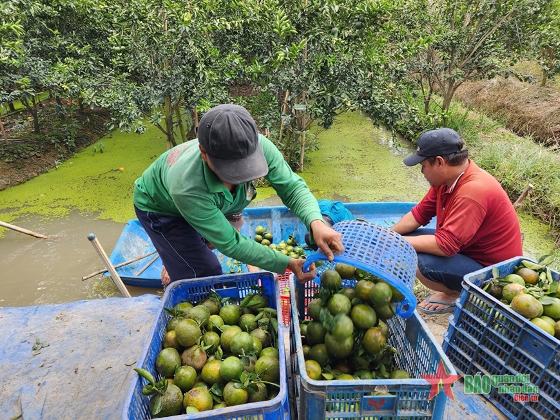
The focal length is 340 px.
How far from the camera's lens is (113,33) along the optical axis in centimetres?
413

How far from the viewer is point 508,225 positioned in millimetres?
2151

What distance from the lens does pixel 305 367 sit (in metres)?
1.20

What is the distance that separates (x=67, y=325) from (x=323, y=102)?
11.1 feet

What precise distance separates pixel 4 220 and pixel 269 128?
3.60 m

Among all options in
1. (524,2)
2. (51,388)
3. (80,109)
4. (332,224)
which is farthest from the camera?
(80,109)

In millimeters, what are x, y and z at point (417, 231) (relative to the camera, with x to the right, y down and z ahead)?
(1138, 179, 2823)

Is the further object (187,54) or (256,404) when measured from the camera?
(187,54)

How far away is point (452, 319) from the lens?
1.89m

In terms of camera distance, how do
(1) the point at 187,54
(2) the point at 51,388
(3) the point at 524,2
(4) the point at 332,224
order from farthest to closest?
(3) the point at 524,2 > (1) the point at 187,54 > (4) the point at 332,224 > (2) the point at 51,388

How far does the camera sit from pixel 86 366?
1.98 m

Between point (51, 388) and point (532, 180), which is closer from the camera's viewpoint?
point (51, 388)

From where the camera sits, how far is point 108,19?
476cm

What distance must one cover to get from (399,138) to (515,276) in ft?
17.5

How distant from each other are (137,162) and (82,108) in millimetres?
2378

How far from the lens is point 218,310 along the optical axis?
1615 mm

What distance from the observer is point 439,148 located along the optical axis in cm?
215

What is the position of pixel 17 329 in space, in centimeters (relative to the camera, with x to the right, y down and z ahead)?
(-172, 79, 224)

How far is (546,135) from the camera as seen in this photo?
6170mm

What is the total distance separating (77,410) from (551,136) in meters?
7.66

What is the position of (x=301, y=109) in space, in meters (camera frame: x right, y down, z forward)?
(0.26, -1.21, 4.08)

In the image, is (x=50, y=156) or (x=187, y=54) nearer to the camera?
(x=187, y=54)

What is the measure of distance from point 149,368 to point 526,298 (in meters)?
1.68
